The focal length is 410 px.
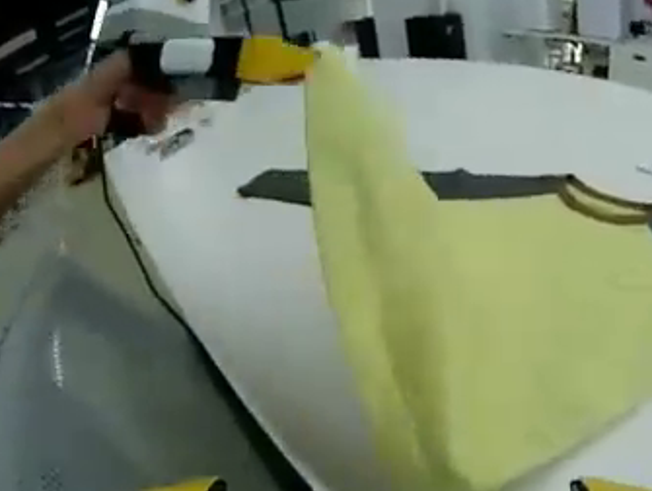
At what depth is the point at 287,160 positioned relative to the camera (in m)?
0.730

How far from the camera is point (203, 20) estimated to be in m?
0.275

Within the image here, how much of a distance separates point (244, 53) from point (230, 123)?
38.95 inches

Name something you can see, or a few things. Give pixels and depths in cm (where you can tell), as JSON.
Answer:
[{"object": "garment", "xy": [524, 324], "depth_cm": 27.0}, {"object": "grey mesh seat", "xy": [96, 460]}]

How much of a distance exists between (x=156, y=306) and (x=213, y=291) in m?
0.078

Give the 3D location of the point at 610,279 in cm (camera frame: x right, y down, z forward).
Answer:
(24.1, 2.2, 29.2)

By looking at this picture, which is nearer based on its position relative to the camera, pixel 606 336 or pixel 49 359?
pixel 606 336

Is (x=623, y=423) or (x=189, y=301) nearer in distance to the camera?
(x=623, y=423)

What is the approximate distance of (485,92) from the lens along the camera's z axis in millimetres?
882

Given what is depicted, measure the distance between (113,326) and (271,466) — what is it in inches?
11.65

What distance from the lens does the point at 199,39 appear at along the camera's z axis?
0.222 metres

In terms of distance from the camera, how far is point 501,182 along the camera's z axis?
48.2cm

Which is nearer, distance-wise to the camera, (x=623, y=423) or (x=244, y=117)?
(x=623, y=423)

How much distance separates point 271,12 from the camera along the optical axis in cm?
591.3

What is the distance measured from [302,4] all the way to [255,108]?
5692 millimetres

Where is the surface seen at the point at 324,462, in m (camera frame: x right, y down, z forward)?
(-0.005, 0.137, 0.236)

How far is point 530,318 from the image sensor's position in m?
0.274

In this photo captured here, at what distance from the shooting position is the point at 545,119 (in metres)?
0.665
